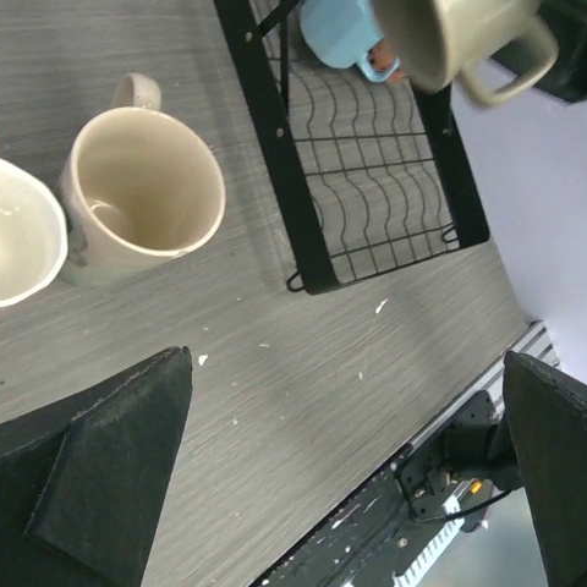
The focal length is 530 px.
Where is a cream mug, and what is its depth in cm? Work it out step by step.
Pixel: (140, 180)
Edge pixels: (139, 73), (144, 269)
Apparent span = sqrt((144 - 139)^2 + (269 - 73)^2) = 196 px
Actual span ≈ 12.8 cm
Distance from the camera = focal length * actual span / apparent span = 530 * 12.8 / 196 = 34.6 cm
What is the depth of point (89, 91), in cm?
43.8
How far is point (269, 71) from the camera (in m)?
0.480
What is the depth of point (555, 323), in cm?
84.2
